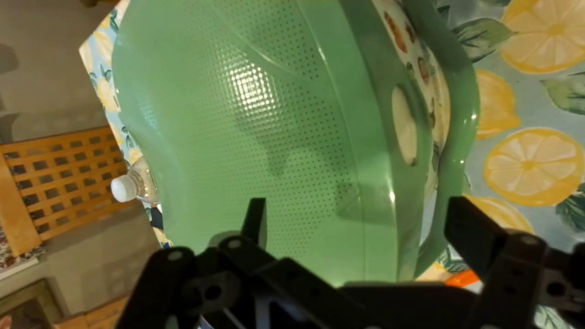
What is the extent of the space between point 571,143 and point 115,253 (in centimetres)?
177.1

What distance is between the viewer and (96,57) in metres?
0.770

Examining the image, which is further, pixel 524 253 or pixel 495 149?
pixel 495 149

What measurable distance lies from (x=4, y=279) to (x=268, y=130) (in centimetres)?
162.1

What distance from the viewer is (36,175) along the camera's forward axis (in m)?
1.286

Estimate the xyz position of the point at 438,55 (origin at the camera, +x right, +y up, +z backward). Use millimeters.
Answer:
(112, 87, -263)

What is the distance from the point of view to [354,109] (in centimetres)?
15.9

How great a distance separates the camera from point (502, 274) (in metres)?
0.091

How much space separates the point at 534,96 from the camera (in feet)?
0.989

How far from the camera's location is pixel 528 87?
0.993 ft

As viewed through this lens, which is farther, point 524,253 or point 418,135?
point 418,135

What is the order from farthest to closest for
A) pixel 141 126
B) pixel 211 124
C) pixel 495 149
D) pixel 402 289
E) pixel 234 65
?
pixel 495 149 → pixel 141 126 → pixel 211 124 → pixel 234 65 → pixel 402 289

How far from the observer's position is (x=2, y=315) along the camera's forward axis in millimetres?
1277

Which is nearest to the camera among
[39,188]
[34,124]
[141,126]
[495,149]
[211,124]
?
[211,124]

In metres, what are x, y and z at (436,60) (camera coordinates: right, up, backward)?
(0.112, 0.085, -0.266)

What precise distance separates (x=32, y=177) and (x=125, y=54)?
4.491 feet

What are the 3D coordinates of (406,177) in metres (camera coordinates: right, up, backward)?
(0.056, -0.005, -0.170)

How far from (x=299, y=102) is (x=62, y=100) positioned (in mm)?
1735

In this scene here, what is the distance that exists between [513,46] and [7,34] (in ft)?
6.013

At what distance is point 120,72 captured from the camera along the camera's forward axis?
248 millimetres

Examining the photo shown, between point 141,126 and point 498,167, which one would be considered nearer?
point 141,126

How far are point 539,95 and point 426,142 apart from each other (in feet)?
0.619

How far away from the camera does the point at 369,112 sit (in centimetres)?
15.7
